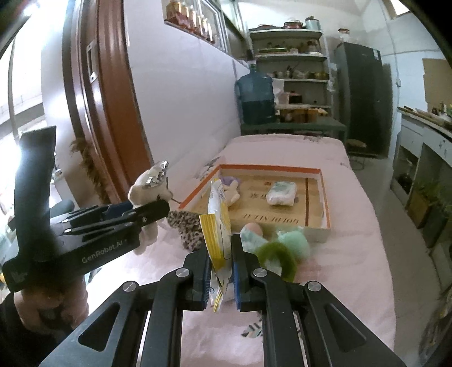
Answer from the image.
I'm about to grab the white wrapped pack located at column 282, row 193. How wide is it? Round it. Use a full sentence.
The physical width of the white wrapped pack located at column 282, row 193 comes out to 6 cm.
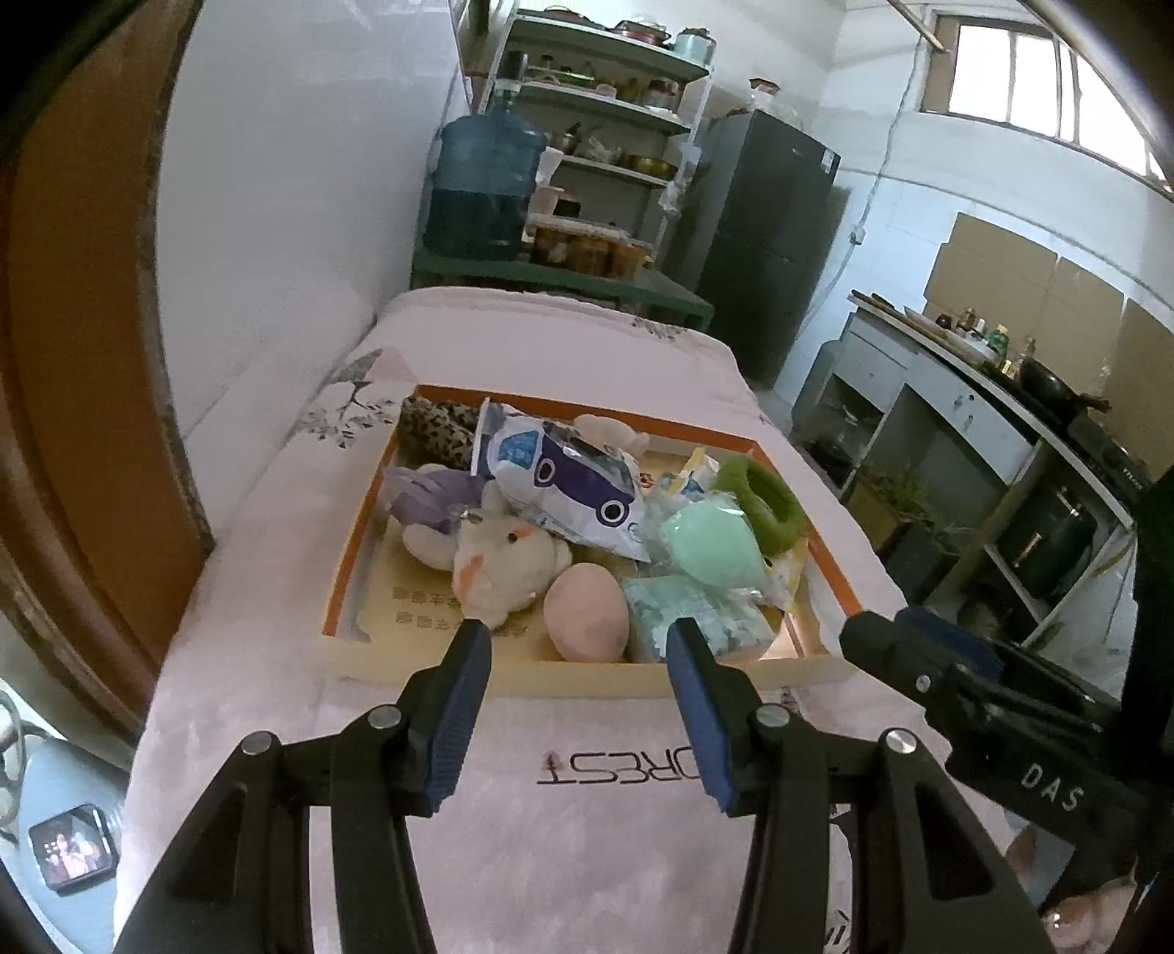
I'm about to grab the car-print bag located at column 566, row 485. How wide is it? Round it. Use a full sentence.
The physical width of the car-print bag located at column 566, row 485 comes out to 5 cm.
